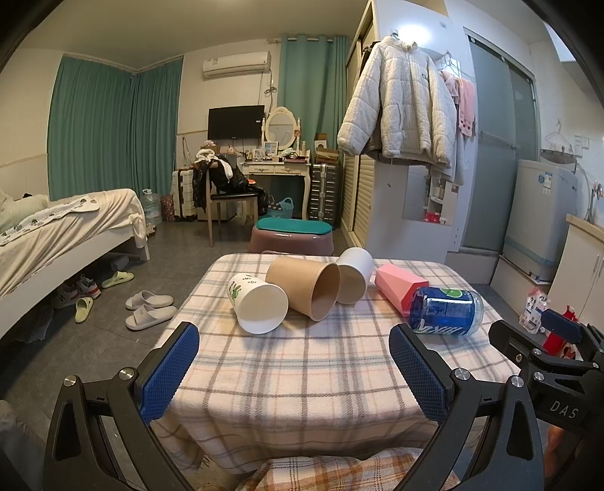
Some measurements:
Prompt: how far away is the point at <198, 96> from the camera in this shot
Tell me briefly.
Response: Maybe 2.315 m.

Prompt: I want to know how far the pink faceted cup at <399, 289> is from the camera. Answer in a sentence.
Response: I'd say 0.329 m.

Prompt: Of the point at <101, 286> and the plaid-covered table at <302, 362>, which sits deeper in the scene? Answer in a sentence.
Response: That's the point at <101, 286>.

